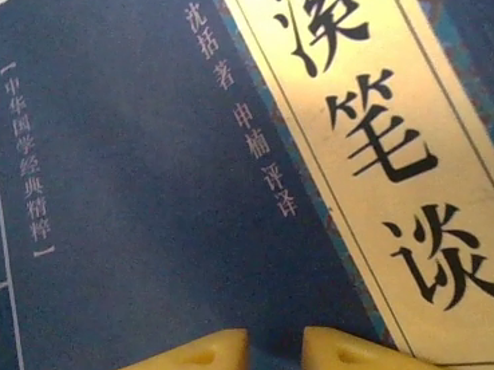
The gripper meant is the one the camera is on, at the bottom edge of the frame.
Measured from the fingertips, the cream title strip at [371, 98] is 5 centimeters away.
